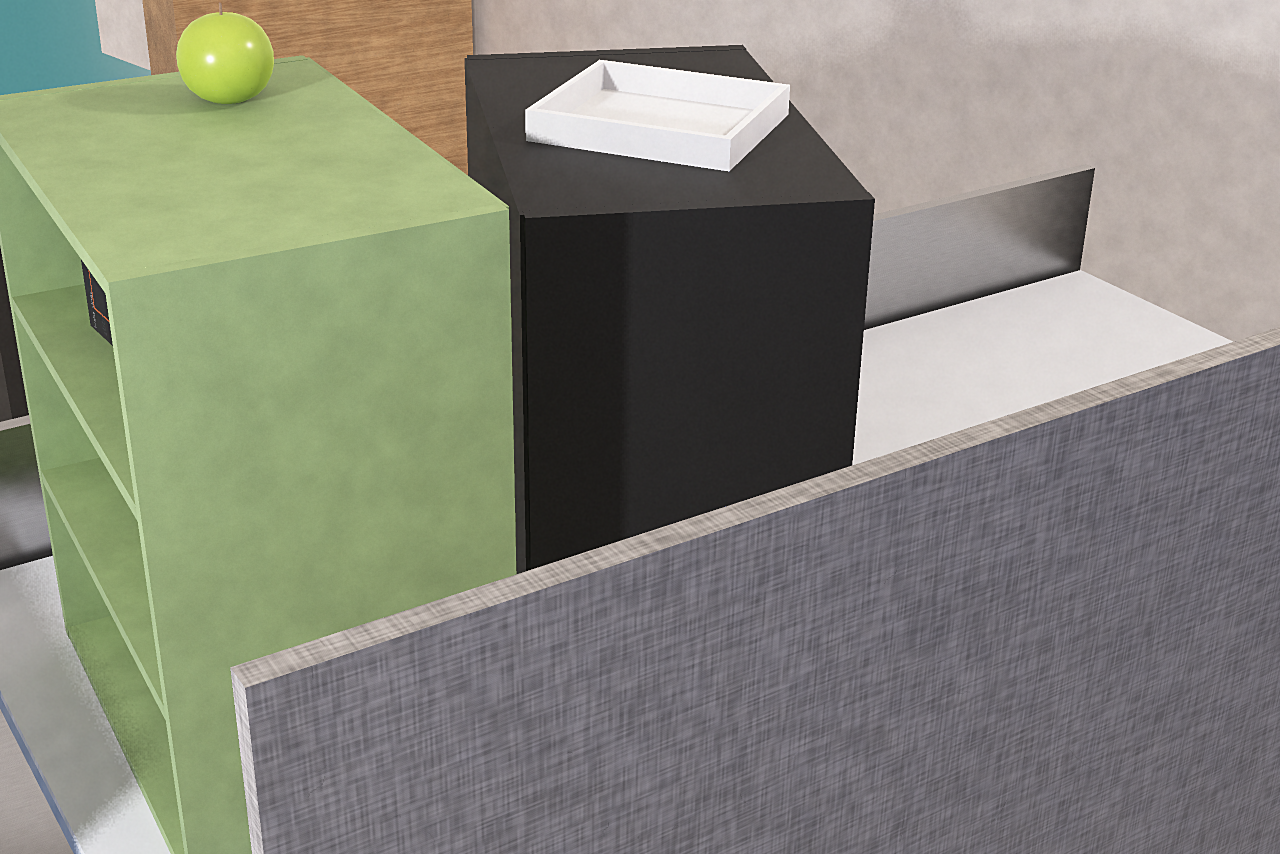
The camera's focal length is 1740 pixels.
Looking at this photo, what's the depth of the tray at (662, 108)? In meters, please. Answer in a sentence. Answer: Looking through the camera, the tray at (662, 108) is about 1.70 metres away.
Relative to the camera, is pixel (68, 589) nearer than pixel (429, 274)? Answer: No
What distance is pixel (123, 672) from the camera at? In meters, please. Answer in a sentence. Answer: The distance between the lens and pixel (123, 672) is 1.72 metres.
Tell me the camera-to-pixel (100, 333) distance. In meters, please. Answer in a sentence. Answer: Relative to the camera, pixel (100, 333) sits at a depth of 1.54 metres.
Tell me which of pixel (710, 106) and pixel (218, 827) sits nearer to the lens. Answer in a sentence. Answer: Depth-wise, of pixel (710, 106) and pixel (218, 827), the nearer is pixel (218, 827).
